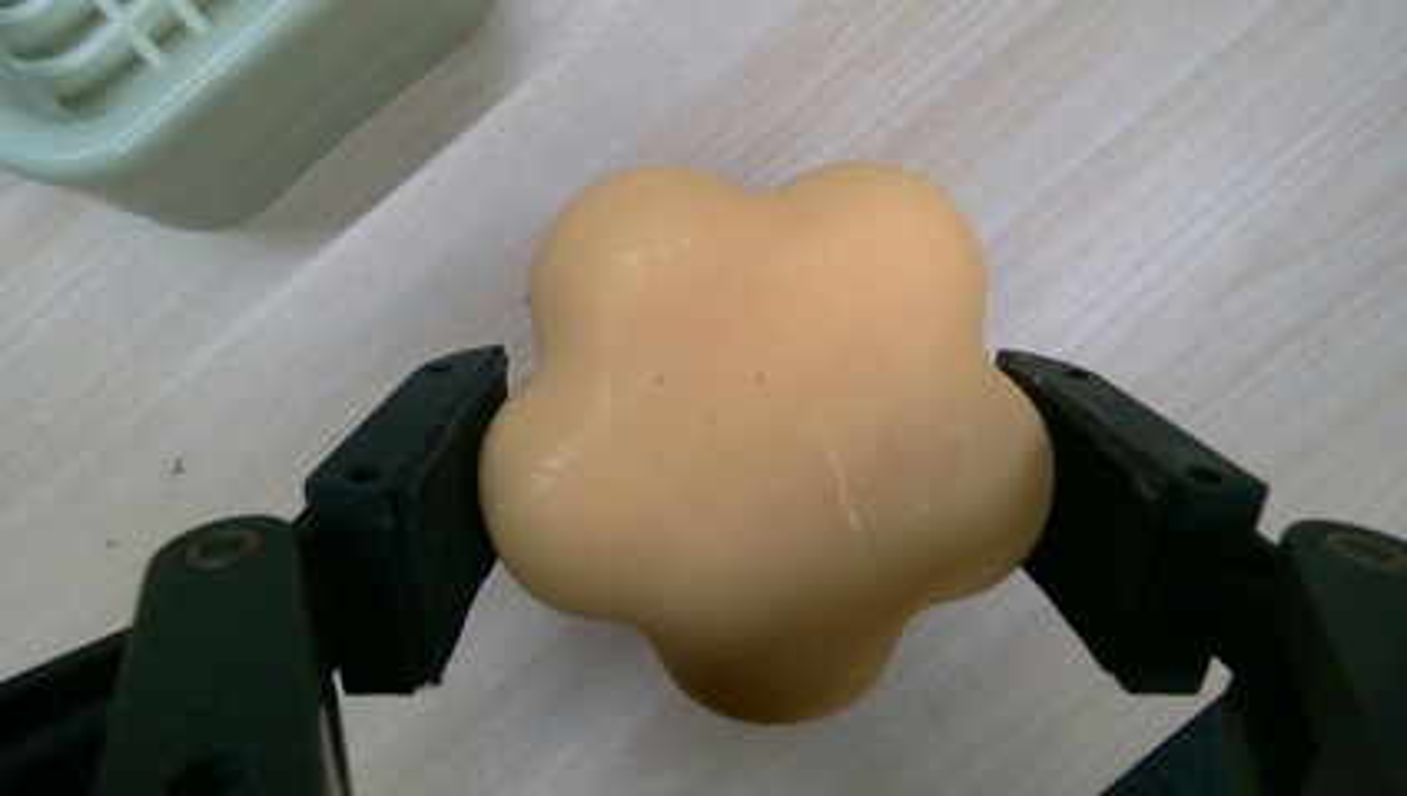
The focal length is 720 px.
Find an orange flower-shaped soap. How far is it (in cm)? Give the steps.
Position in the image: (764, 465)
Opposite edges: (485, 450), (1046, 440)
Apparent size = sqrt((1046 - 485)^2 + (450 - 440)^2) = 561 px
Physical size ≈ 5.8 cm
Distance from the camera = focal length * physical size / apparent size = 720 * 5.8 / 561 = 7.4 cm
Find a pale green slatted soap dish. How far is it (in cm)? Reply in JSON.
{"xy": [177, 101], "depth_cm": 10.2}
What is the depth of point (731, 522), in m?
0.068
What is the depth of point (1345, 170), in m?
0.145
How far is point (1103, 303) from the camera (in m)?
0.144
